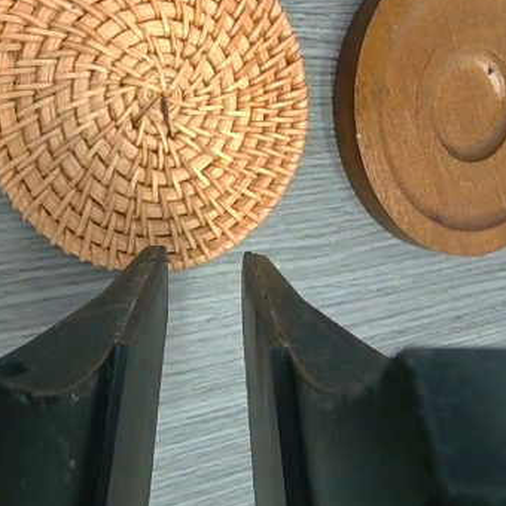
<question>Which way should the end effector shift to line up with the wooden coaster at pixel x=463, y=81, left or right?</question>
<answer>right</answer>
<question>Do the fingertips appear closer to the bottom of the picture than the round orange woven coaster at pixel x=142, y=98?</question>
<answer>yes</answer>
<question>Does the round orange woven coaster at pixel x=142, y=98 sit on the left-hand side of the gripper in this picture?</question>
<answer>yes</answer>
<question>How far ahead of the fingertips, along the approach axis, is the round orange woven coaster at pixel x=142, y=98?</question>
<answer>about 0.040 metres</answer>
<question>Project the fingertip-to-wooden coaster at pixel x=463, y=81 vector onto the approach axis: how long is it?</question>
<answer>about 0.079 metres</answer>
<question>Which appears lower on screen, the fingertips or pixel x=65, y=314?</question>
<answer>pixel x=65, y=314</answer>
